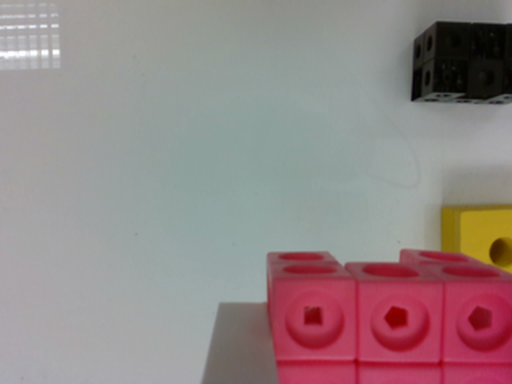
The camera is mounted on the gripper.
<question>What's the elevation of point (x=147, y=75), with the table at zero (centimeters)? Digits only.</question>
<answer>0.0</answer>
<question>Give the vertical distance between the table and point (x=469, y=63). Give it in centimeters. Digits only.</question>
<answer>3.6</answer>
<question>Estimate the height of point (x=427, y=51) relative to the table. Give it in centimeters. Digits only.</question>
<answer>2.4</answer>
